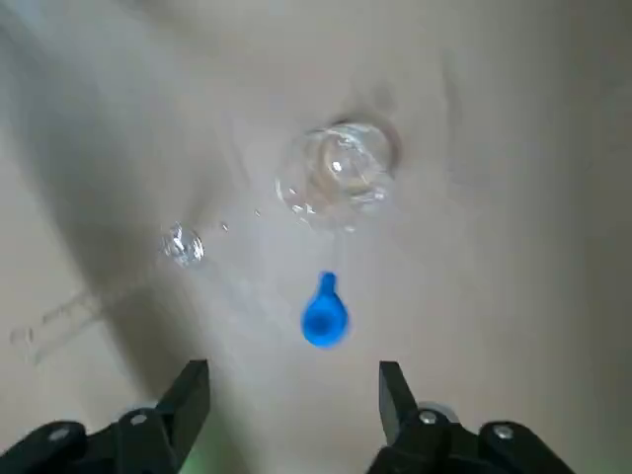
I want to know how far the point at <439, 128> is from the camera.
That's 15.1 inches.

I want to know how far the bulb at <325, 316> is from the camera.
That's 9.6 inches.

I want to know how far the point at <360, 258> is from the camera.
That's 18.0 inches.

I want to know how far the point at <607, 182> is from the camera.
That's 14.2 inches.

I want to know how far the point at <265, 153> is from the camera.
That's 17.4 inches.

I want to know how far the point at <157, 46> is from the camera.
That's 17.0 inches.

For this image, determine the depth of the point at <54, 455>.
Roughly 3.6 inches.

